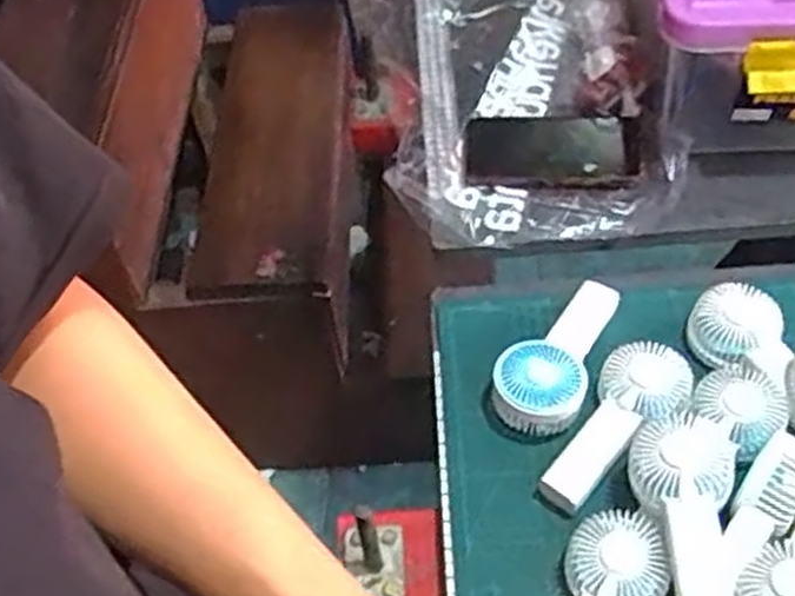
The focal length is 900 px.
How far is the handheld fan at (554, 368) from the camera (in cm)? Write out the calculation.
Opposite edges: (586, 280), (530, 436)
True size ≈ 12.4 cm
Size in the image = sqrt((586 - 530)^2 + (436 - 280)^2) = 166 px
Distance from the camera = focal length * true size / size in the image = 900 * 12.4 / 166 = 67.2 cm
